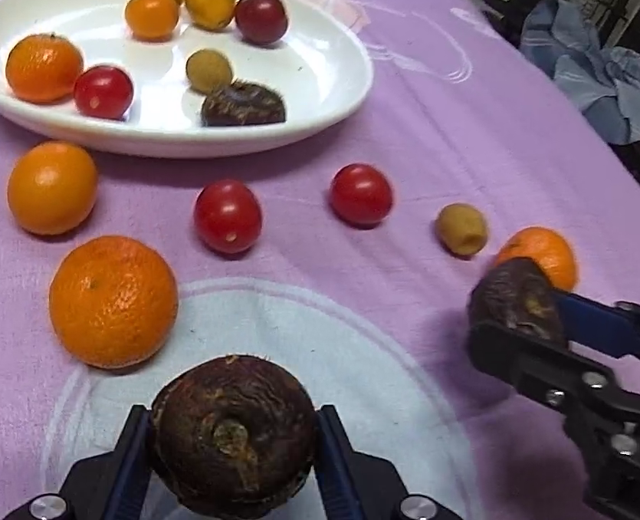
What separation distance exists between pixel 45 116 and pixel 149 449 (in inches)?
5.65

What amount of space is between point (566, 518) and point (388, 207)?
6.66 inches

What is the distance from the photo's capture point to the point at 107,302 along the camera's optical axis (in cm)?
13.3

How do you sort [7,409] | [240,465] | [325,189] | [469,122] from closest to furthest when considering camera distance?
[240,465], [7,409], [325,189], [469,122]

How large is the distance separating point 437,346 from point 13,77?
24.4cm

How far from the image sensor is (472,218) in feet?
0.77

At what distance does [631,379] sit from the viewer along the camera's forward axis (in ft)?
0.77

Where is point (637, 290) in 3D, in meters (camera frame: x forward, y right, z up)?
(0.294, 0.240, -0.015)

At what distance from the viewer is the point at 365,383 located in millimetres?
179

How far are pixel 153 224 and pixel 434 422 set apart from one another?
5.63 inches

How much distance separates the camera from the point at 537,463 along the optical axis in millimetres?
182

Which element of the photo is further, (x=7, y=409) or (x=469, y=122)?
(x=469, y=122)

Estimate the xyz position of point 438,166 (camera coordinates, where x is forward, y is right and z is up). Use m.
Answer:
(0.295, 0.077, 0.061)

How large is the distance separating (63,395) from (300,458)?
88mm

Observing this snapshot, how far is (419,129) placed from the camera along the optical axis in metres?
0.32

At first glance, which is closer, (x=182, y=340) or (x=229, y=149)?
(x=182, y=340)

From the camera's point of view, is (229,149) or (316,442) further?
(229,149)

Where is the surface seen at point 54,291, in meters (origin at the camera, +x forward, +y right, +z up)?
(0.136, -0.086, -0.009)

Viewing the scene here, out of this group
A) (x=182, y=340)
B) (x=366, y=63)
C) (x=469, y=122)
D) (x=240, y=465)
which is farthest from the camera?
(x=469, y=122)

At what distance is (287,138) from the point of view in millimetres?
213

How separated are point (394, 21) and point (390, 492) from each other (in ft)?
1.49

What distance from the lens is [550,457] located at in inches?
7.31

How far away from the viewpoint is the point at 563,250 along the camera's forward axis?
216mm
